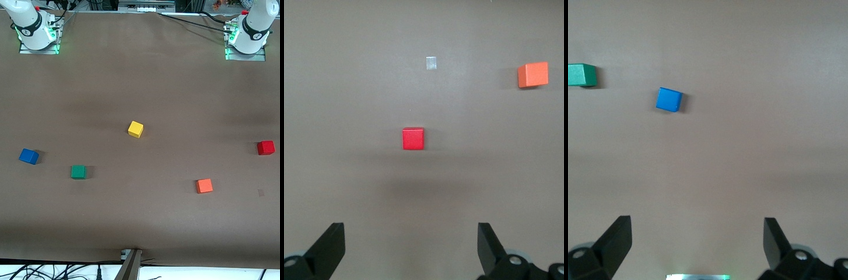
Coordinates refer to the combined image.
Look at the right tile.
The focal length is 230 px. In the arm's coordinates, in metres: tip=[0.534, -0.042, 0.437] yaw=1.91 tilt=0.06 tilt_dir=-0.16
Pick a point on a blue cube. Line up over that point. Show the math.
Blue cube: at (669, 99)
Going straight down, the gripper lands at: (713, 135)
Offset right in the picture ~ -0.101 m
Offset up in the picture ~ 0.095 m
Picture right, in the arm's axes = (cos(yaw), sin(yaw)) = (cos(1.91), sin(1.91)) = (-0.333, 0.943)
Picture up, in the arm's axes = (-sin(yaw), cos(yaw)) = (-0.943, -0.333)
Move = offset right * picture right + offset up * picture up = -0.101 * (-0.333, 0.943) + 0.095 * (-0.943, -0.333) = (-0.056, -0.127) m
New position = tip + move = (0.534, -0.042) + (-0.056, -0.127) = (0.478, -0.169) m
Length of the move = sqrt((-0.056)**2 + (-0.127)**2) = 0.139 m
Lined up already (within 0.02 m)? 0.139 >= 0.02, so no
